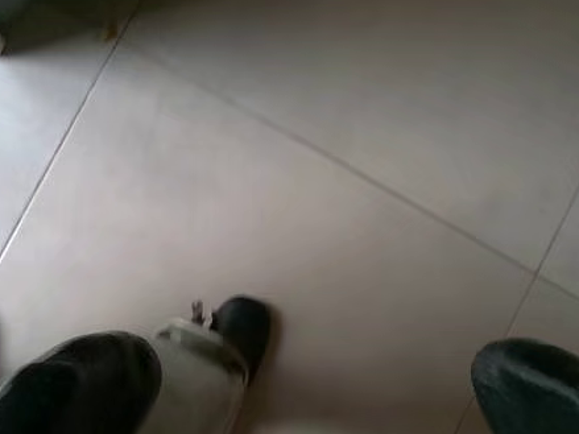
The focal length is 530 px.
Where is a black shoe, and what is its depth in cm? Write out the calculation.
Pixel: (243, 318)
Edge pixels: (227, 300), (263, 352)
Size in the image = sqrt((263 - 227)^2 + (352 - 300)^2) = 63 px
Real size: about 7.3 cm
Distance = focal length * real size / size in the image = 530 * 7.3 / 63 = 61.4 cm
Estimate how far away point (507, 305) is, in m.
0.655
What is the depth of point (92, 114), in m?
0.612
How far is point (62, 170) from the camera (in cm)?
61.2
